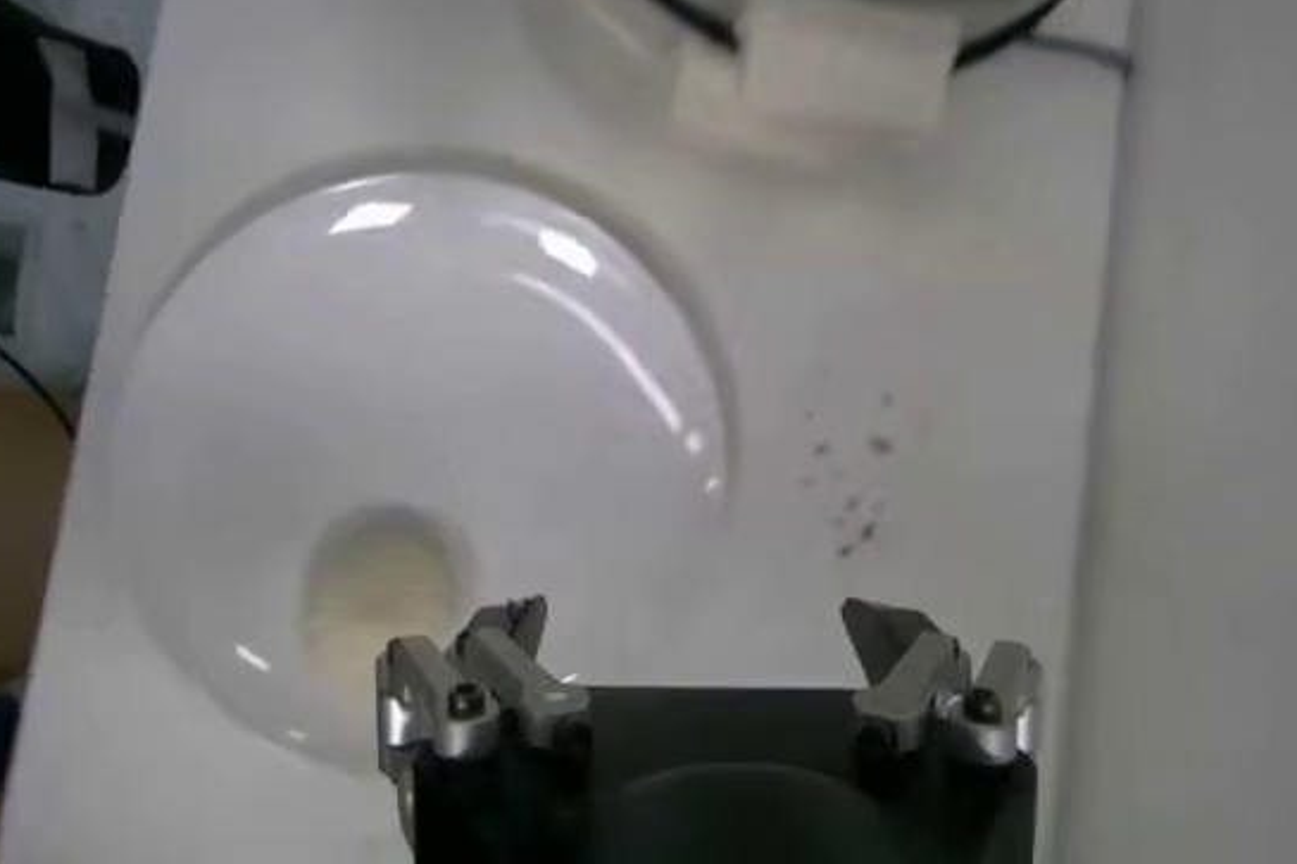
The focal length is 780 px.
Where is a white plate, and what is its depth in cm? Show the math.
Location: (422, 358)
Endpoints: (124, 555), (702, 354)
Span in the image = √((702 - 124)² + (555 - 354)²) = 612 px
Actual span ≈ 32.2 cm
Distance from the camera = focal length × actual span / span in the image = 780 × 32.2 / 612 = 41.0 cm
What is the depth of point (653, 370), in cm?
45.2
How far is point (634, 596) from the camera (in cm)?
45.4
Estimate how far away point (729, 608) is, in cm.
47.0
